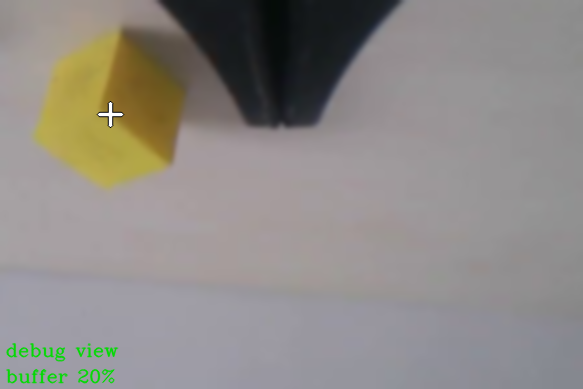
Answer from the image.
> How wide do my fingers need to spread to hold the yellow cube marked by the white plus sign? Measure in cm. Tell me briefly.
Roughly 9.4 cm.
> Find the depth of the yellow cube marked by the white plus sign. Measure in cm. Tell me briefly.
36.7 cm, roughly.
